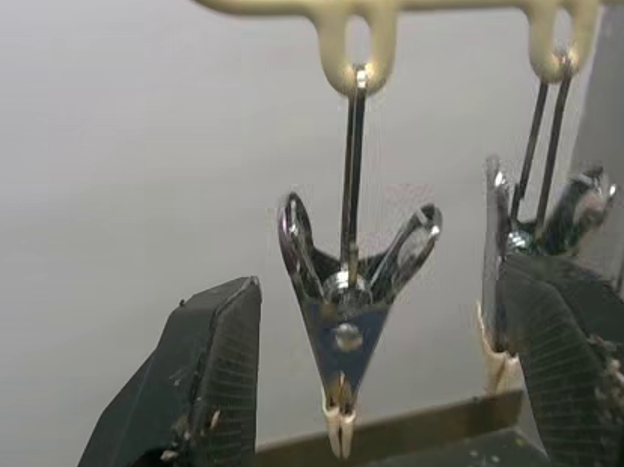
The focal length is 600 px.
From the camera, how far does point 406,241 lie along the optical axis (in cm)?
12.6

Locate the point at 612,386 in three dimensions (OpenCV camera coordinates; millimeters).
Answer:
(34, 17, 65)

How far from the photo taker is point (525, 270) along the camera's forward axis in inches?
3.88

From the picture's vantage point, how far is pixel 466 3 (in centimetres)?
14.0

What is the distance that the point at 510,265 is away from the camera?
0.362 ft

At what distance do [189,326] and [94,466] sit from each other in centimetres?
2.4

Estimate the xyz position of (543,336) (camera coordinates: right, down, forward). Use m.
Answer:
(0.034, 0.015, 0.084)

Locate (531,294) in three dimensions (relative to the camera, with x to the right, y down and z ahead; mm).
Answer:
(35, 10, 92)

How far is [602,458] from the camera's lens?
66mm

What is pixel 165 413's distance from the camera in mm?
68

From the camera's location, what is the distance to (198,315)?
8.6cm

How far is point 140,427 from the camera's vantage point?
0.219 feet

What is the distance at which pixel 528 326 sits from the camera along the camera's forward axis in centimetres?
9.3
